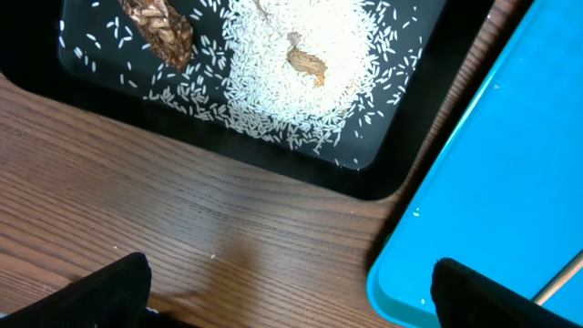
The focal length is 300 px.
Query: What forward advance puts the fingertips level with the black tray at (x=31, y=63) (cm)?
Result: About 12.7 centimeters, forward only.
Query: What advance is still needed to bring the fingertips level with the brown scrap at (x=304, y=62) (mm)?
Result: 146 millimeters in the pointing direction.
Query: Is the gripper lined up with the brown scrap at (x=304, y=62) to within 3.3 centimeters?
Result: nope
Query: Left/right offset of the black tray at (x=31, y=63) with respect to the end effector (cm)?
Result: Probably 16.8 centimeters to the left.
